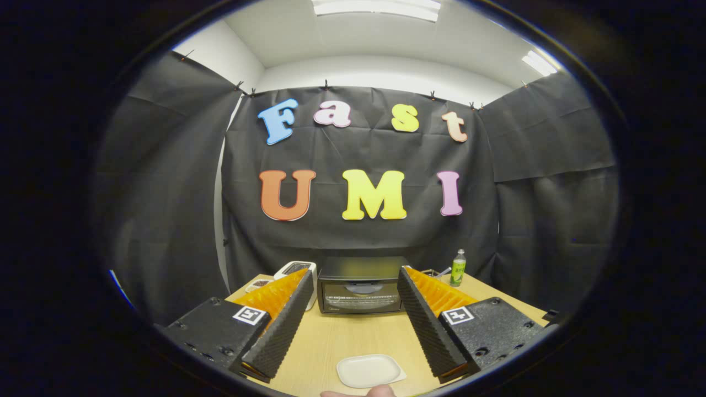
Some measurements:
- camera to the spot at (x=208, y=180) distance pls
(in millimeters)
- Roughly 676 millimeters.
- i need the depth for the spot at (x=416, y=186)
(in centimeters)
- 98.2 centimeters from the camera.
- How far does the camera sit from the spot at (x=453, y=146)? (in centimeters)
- Maybe 103.4 centimeters.
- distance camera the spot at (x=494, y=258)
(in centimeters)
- I'd estimate 89.8 centimeters.
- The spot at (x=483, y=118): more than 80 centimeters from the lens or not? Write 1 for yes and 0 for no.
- 1
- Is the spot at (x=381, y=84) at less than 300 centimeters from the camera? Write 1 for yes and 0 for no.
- 1
